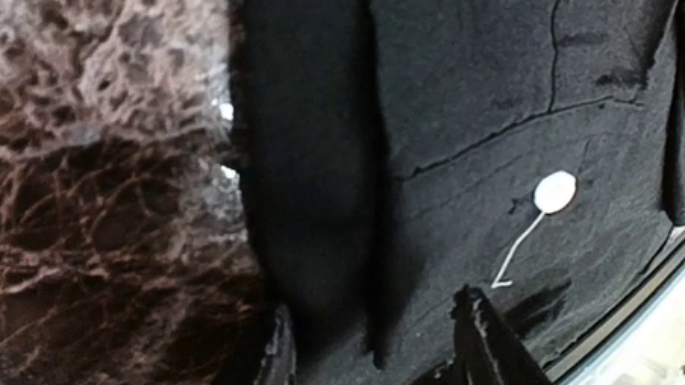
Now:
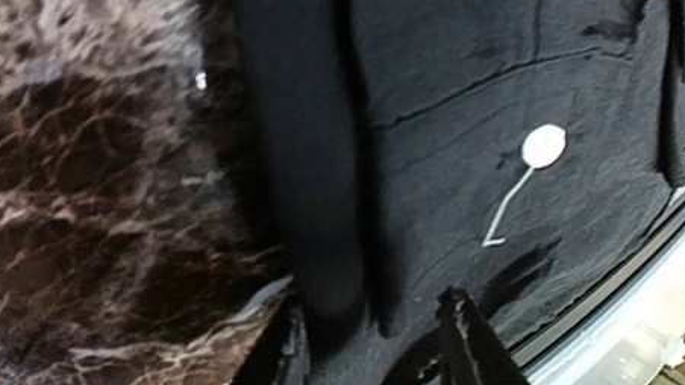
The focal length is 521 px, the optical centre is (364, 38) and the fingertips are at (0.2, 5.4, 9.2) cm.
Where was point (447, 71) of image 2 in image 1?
[467, 124]
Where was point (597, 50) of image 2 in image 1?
[610, 99]
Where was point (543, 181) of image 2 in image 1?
[553, 226]
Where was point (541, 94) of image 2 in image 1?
[555, 143]
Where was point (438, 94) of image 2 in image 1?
[457, 146]
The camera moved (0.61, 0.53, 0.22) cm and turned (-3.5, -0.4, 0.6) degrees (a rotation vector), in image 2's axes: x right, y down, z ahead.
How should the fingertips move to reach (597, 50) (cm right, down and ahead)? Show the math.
Match in image 1: (610, 99)
Lens distortion: too large to triangulate
Estimated depth ≈ 12.8 cm
Right of the camera ≈ 6.2 cm
Down from the camera ≈ 0.3 cm
Offset = (right, down, depth) - fingertips = (6.2, 0.3, 12.8) - (0.2, 5.4, 9.2) = (6.0, -5.1, 3.6) cm
Would the fingertips close on that exact spot? no
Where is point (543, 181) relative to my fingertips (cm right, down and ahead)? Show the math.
Match in image 1: (553, 226)
Lens distortion: too large to triangulate
Estimated depth ≈ 13.0 cm
Right of the camera ≈ 4.8 cm
Down from the camera ≈ 3.8 cm
Offset = (right, down, depth) - fingertips = (4.8, 3.8, 13.0) - (0.2, 5.4, 9.2) = (4.6, -1.6, 3.8) cm
Would the fingertips close on that exact spot? no
